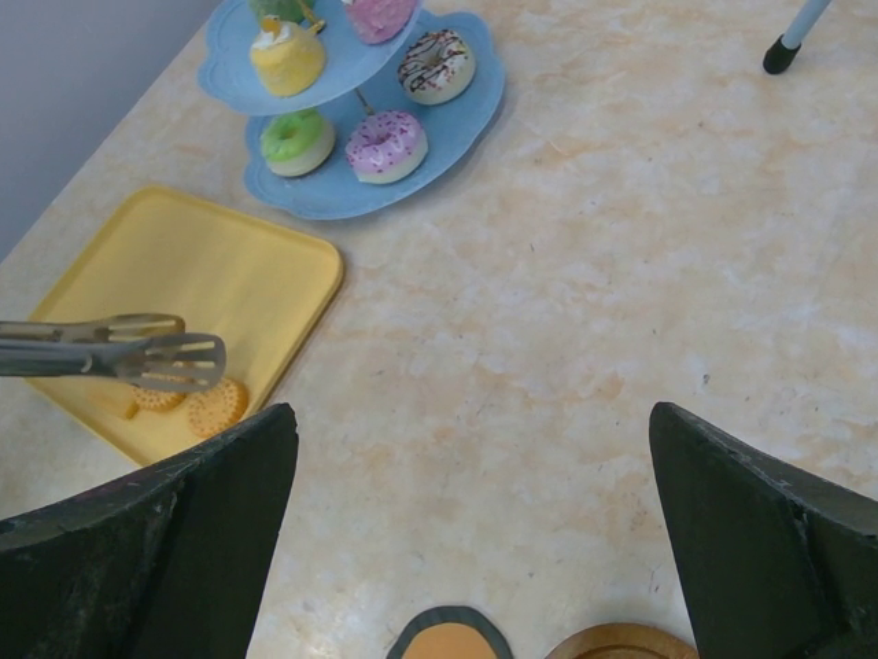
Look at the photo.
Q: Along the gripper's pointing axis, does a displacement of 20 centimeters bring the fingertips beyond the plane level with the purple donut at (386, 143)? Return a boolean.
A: false
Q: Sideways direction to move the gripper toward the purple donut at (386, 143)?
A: left
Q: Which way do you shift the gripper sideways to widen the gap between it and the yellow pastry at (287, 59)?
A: right
